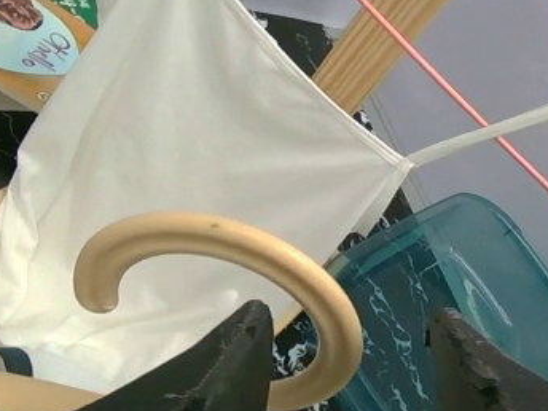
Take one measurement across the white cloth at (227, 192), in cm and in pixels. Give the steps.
Actual size ≈ 21.8 cm
Edge pixels: (62, 83), (326, 258)
Size in pixels = √((326 − 62)² + (258 − 83)²) = 317 px
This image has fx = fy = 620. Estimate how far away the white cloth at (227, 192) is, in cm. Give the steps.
Distance = focal length × actual size ÷ size in pixels = 620 × 21.8 ÷ 317 = 42.6 cm
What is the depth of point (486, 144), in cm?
86.7
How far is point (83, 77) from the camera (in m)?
0.420
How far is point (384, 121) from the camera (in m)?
0.971
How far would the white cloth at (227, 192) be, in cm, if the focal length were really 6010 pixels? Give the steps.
Distance = focal length × actual size ÷ size in pixels = 6010 × 21.8 ÷ 317 = 413.3 cm
